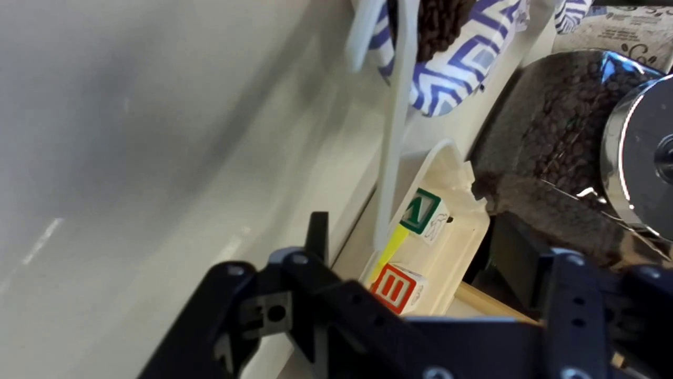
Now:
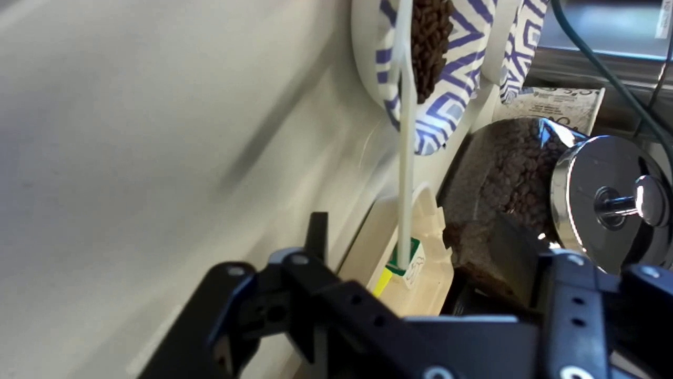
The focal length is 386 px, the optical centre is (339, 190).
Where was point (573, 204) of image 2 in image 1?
[626, 157]
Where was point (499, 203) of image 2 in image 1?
[540, 154]
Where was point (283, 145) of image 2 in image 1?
[273, 117]
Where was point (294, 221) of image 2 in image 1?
[295, 188]
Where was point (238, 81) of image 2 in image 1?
[209, 59]
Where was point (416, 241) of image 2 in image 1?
[437, 198]
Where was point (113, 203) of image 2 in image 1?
[88, 197]
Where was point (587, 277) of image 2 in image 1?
on the gripper
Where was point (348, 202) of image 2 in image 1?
[359, 162]
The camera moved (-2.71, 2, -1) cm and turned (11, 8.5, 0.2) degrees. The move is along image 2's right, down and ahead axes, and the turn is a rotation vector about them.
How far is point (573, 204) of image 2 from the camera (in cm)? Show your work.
Match in image 1: (626, 157)
Lens distortion: small
With the camera's turn undone = (626, 157) rotated by (-11, -8.5, -0.2) degrees = (546, 230)
Disparity in x = 546 - 573 = -27 px
Pixels from centre = 546 - 339 = 207 px
Depth = (focal length × move right - pixels from centre × move ahead) / disparity = (386 × (-2.71) - 207 × (-1)) / (-27) = (-1046.06 - (-207)) / (-27) = -839.06 / (-27) = 31.1 cm
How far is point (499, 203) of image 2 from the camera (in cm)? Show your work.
Match in image 1: (540, 154)
Lens distortion: small
With the camera's turn undone = (540, 154) rotated by (-11, -8.5, -0.2) degrees = (472, 228)
Disparity in x = 472 - 499 = -27 px
Pixels from centre = 472 - 339 = 133 px
Depth = (focal length × move right - pixels from centre × move ahead) / disparity = (386 × (-2.71) - 133 × (-1)) / (-27) = (-1046.06 - (-133)) / (-27) = -913.06 / (-27) = 33.8 cm
